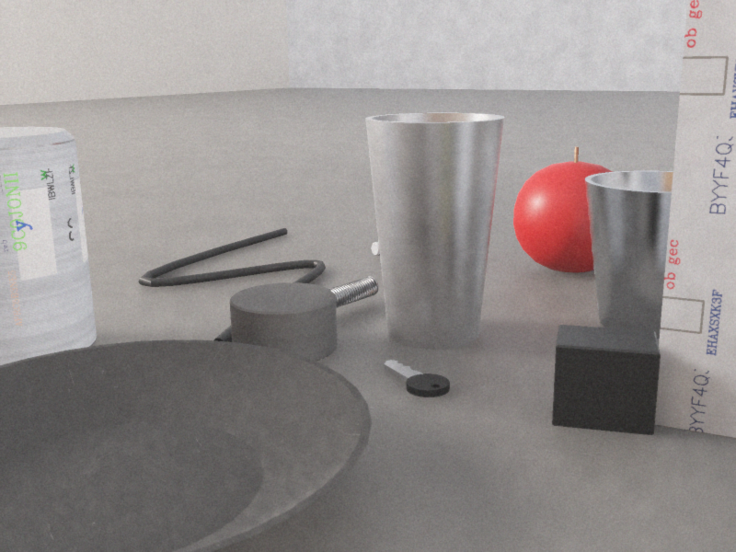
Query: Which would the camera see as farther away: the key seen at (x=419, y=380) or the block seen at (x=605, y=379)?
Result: key
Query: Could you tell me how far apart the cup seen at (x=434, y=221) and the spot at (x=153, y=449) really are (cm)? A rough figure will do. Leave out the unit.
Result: 17
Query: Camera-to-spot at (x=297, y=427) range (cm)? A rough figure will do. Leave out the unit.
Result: 30
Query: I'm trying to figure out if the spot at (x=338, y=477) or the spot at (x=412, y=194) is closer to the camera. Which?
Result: spot at (x=338, y=477)
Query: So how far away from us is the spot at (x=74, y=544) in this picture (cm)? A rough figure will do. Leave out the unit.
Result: 24
